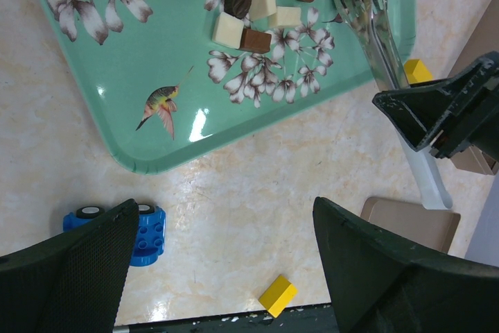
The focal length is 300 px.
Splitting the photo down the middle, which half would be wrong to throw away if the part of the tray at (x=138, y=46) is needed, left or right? left
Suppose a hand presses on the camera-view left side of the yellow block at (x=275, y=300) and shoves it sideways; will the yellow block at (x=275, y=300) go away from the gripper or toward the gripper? away from the gripper
